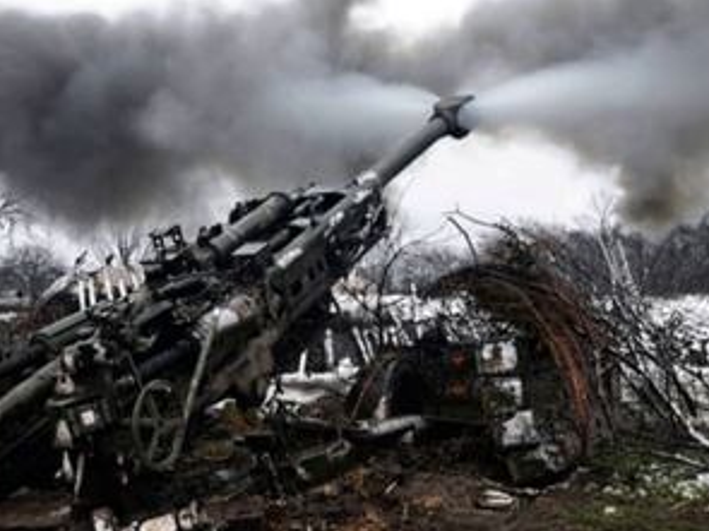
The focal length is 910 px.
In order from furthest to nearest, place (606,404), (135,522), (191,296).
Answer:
(606,404) → (191,296) → (135,522)

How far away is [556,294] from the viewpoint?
843 centimetres

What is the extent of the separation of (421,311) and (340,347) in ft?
28.2

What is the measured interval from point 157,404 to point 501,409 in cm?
289

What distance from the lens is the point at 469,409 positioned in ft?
28.6

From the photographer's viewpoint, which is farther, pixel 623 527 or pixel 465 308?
pixel 465 308

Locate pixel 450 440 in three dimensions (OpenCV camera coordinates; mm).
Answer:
(942, 1696, 8792)

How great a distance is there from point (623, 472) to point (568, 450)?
53 cm

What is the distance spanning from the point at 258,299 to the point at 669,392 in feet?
15.6

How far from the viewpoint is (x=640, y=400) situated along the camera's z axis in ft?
30.7

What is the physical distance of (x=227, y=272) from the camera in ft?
26.1

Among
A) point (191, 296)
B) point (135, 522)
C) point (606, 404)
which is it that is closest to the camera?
point (135, 522)

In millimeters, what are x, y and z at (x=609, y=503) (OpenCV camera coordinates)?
(1992, 1857, 6989)

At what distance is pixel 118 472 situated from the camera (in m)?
6.86

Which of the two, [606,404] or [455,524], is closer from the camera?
[455,524]

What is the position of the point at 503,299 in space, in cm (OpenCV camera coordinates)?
(143, 32, 858)

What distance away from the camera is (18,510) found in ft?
23.1

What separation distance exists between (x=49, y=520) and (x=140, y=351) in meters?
1.30

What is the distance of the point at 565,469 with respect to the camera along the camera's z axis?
783cm

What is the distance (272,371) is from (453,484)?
1.85 metres

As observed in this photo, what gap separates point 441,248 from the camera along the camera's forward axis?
14.0 meters

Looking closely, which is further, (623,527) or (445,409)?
(445,409)

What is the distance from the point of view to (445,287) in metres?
8.99
